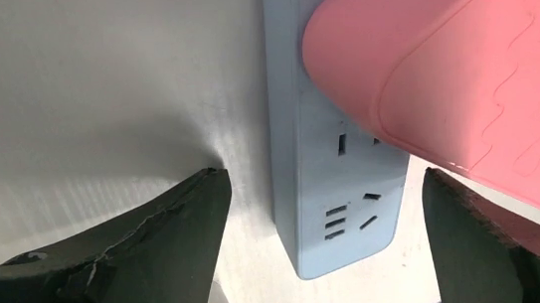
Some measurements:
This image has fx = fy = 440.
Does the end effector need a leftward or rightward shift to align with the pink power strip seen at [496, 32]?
right
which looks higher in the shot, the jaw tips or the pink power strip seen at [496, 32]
the pink power strip seen at [496, 32]
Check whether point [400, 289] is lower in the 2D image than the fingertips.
yes
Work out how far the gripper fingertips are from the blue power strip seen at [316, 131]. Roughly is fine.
3 cm
